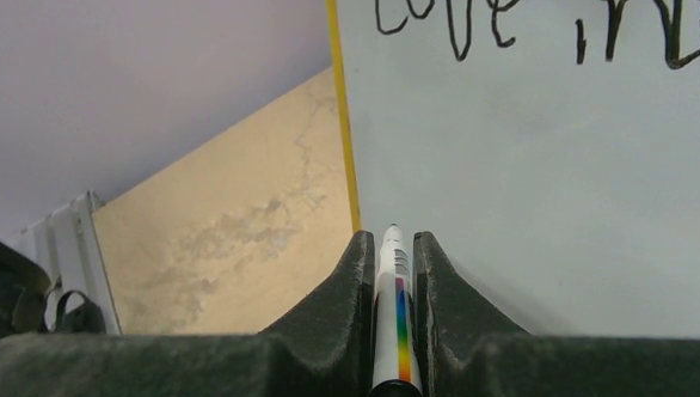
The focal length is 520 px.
**Question:** How far back from the lens is the spot at (545, 99)? Use mm. Roughly is fine.
**Answer:** 193 millimeters from the camera.

**Question:** Determine whether the spot at (560, 289) or the spot at (158, 256) is closer to the camera.
**Answer:** The nearer one is the spot at (560, 289).

**Question:** Need to know how much deeper the spot at (139, 133) is than the spot at (1, 276). Use mm. Roughly is fine.
**Answer:** My estimate is 297 millimeters.

